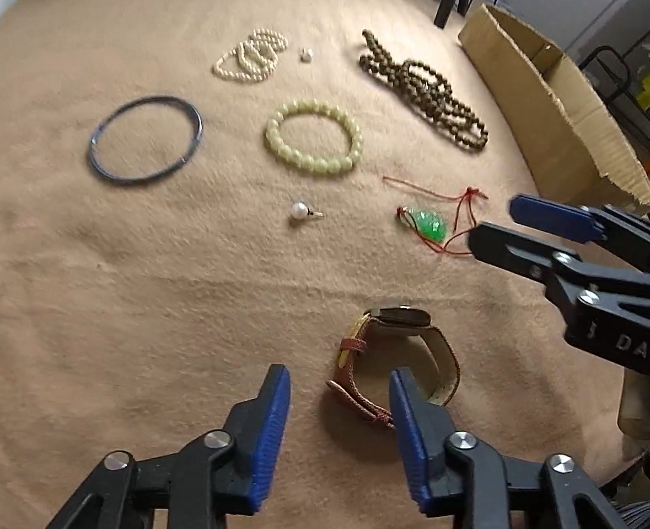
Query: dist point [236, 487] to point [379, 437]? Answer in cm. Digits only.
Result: 10.1
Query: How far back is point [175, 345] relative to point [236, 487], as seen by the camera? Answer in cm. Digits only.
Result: 7.7
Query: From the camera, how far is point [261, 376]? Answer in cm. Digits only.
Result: 14.5
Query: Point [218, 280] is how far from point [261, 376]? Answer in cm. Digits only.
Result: 4.9
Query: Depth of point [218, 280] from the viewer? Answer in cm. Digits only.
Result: 15.5
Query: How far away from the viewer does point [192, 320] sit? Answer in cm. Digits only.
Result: 14.6
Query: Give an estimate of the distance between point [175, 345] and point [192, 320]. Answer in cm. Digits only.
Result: 1.4
